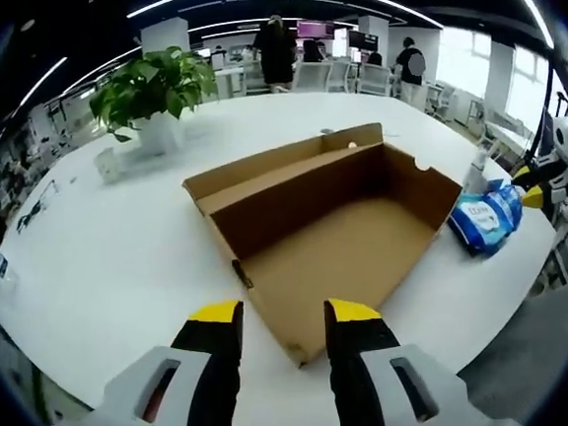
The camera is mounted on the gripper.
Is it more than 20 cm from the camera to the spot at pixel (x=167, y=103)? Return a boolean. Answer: true
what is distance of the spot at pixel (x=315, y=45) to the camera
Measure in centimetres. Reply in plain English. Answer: Looking through the camera, the spot at pixel (x=315, y=45) is about 215.9 cm away.
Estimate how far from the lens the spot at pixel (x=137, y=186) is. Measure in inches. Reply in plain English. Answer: The camera sees the spot at pixel (x=137, y=186) at a depth of 15.5 in.
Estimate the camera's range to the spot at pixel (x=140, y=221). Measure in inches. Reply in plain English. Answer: Measured from the camera, the spot at pixel (x=140, y=221) is 12.3 in away.
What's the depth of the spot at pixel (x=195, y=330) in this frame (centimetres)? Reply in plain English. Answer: Looking through the camera, the spot at pixel (x=195, y=330) is about 7.6 cm away.
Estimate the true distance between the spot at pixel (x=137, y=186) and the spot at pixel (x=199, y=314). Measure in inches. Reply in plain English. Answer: The distance from the spot at pixel (x=137, y=186) to the spot at pixel (x=199, y=314) is 17.3 in.
